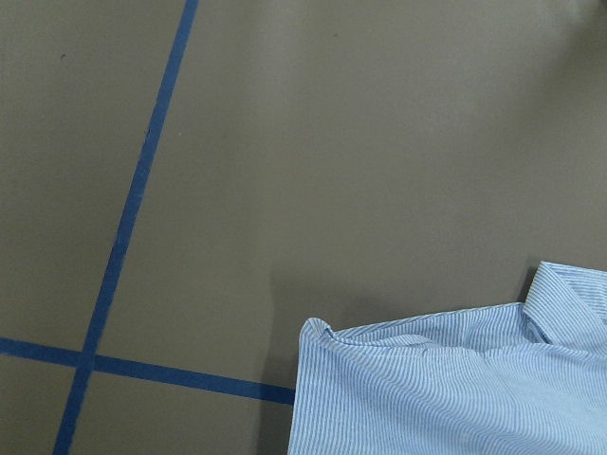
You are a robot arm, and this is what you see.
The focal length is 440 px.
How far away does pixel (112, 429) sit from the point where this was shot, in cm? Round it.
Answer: 27
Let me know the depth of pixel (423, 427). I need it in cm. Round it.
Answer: 28
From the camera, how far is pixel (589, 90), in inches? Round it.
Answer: 15
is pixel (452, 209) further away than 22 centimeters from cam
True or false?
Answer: true
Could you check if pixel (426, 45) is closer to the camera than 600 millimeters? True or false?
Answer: true
